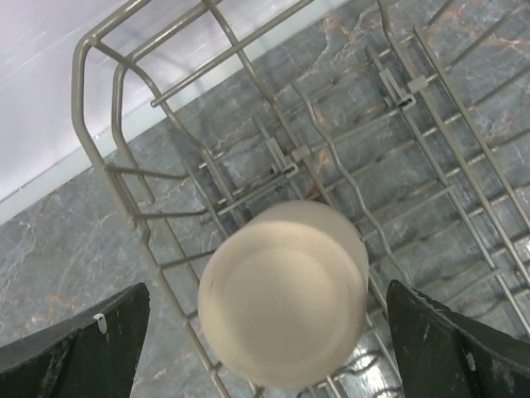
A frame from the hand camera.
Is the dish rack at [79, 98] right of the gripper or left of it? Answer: Left
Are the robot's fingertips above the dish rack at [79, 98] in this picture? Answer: No
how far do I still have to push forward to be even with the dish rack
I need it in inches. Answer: 4.3 inches
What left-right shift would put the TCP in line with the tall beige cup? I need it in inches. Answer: Right: 0.2 inches
